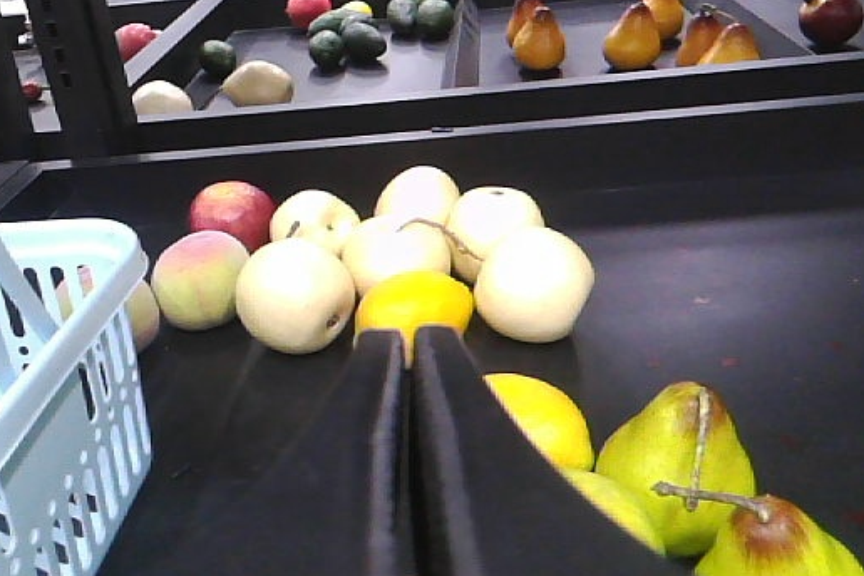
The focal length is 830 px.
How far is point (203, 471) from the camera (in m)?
0.508
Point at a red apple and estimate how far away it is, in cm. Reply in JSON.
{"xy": [831, 14], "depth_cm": 108.9}
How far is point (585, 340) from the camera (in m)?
0.585
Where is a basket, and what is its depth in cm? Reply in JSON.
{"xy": [12, 446], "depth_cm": 32.8}
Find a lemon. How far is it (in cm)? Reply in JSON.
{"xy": [545, 412], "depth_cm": 43.9}
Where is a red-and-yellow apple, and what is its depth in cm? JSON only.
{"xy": [195, 273], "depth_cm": 62.6}
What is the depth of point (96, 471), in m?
0.428
